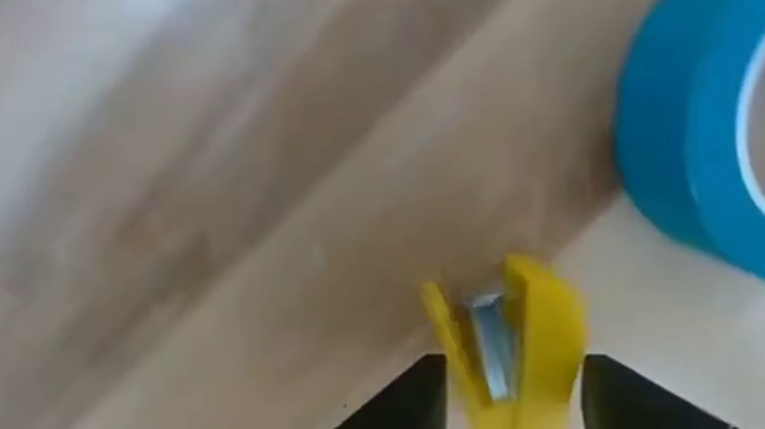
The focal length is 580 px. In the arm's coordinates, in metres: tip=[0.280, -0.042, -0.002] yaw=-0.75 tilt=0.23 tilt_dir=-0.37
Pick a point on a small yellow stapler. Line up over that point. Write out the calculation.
Small yellow stapler: at (510, 334)
Going straight down, the gripper lands at: (519, 378)
Error right in the image ≈ -0.002 m
Error up in the image ≈ 0.010 m
Image right, in the arm's axes = (cos(yaw), sin(yaw)) = (cos(-0.75), sin(-0.75)) = (0.732, -0.682)
Image up, in the arm's axes = (-sin(yaw), cos(yaw)) = (0.682, 0.732)
Move = error right × image right + error up × image up = -0.002 × (0.732, -0.682) + 0.010 × (0.682, 0.732) = (0.005, 0.009) m
New position = tip + move = (0.280, -0.042) + (0.005, 0.009) = (0.285, -0.033) m
Length of the move = √(0.005² + 0.009²) = 0.010 m
Already lined up (within 0.02 m)? 0.010 < 0.02, so yes
